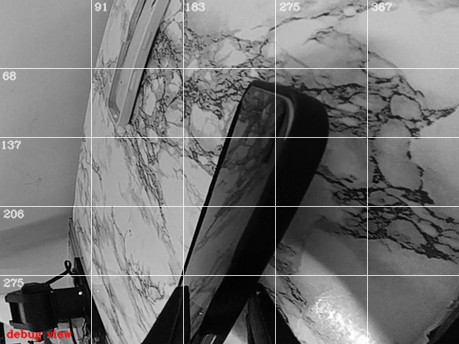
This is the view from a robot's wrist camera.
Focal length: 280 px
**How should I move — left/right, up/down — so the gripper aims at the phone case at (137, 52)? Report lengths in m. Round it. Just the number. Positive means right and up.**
(-0.08, 0.07)

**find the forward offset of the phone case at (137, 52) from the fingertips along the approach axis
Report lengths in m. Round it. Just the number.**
0.23

